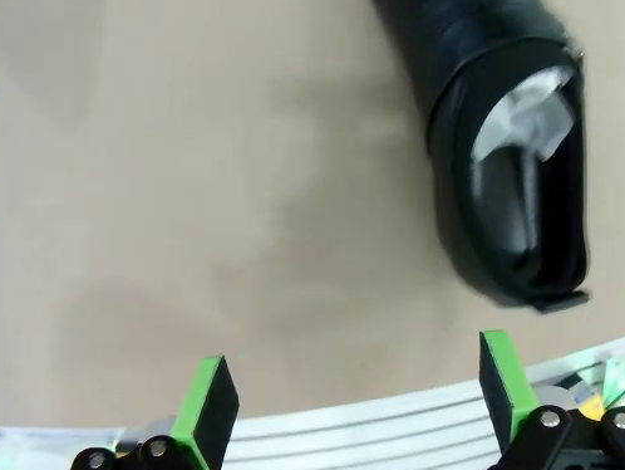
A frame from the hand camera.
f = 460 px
The spot at pixel (x=347, y=337) lies at roughly 0.29 m from the camera.
In the real scene, the spot at pixel (x=47, y=106) and the shoe at (x=483, y=104) are separated by 0.25 m, point to point.
Measured in 3D, the distance from the spot at pixel (x=418, y=248) to the spot at pixel (x=483, y=445) is 0.35 m.
